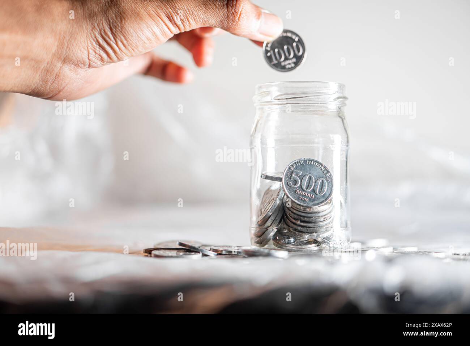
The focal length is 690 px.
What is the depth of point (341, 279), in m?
0.310
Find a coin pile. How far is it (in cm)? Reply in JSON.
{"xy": [208, 251], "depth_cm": 34.0}
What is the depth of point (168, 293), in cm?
30.4
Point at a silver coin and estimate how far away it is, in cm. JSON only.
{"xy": [308, 182], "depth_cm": 35.0}
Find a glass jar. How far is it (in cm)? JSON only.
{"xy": [300, 167], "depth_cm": 35.3}
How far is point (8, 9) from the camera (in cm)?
35.3
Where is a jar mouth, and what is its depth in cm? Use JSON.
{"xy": [300, 93], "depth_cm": 37.6}
